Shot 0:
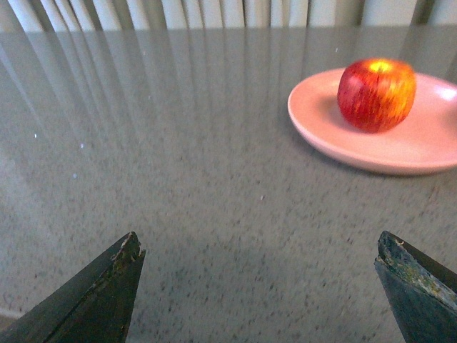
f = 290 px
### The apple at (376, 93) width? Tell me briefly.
Close to 70 millimetres.

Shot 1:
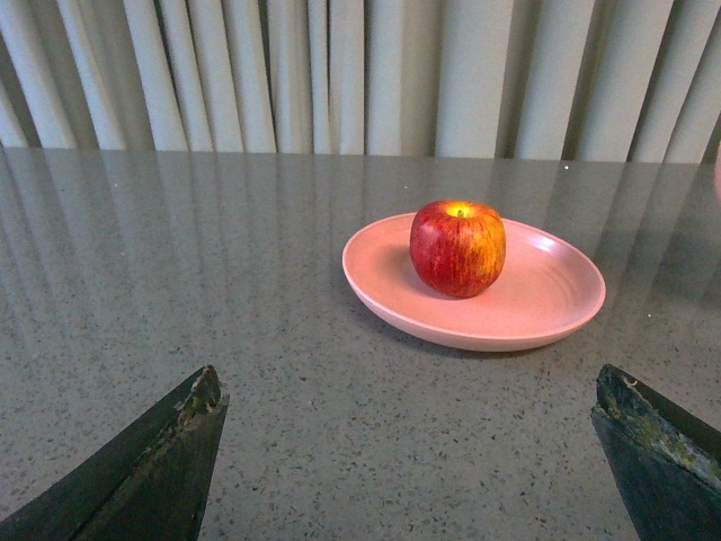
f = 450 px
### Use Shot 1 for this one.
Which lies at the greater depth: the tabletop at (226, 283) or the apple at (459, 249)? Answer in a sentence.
I'd go with the tabletop.

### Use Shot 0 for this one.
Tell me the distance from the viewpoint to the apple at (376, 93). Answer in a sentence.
The apple at (376, 93) sits about 262 millimetres away.

